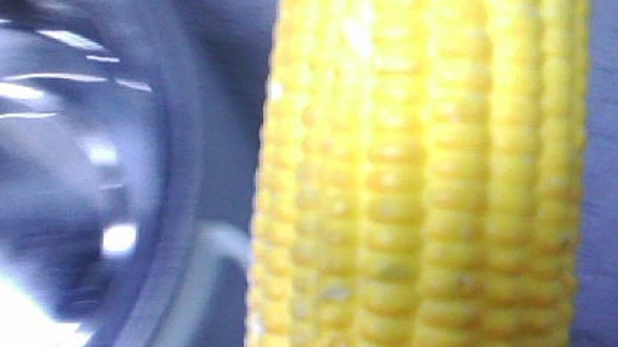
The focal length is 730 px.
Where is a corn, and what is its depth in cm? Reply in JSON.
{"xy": [419, 182], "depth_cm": 9.0}
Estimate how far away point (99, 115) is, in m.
0.30
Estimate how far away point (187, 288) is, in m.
0.21
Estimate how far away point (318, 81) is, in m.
0.09
